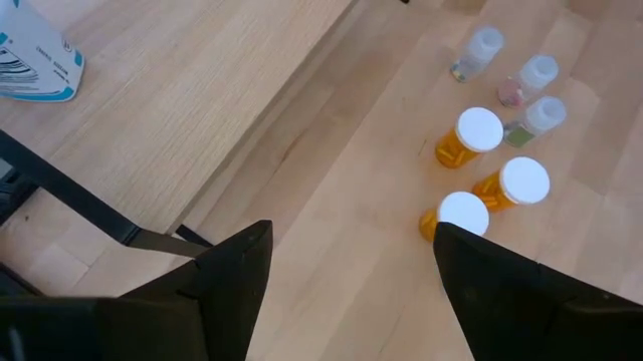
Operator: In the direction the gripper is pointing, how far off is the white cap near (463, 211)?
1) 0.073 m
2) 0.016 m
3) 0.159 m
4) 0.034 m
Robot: 3)
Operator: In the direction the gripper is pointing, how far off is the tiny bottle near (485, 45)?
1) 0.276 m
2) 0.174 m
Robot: 1)
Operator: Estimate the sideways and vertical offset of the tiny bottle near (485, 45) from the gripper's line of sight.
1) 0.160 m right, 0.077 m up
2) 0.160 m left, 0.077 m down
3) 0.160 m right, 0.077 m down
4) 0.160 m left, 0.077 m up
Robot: 1)
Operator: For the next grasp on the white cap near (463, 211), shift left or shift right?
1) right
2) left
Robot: 1)
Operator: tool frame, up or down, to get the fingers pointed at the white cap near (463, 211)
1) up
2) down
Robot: 2)
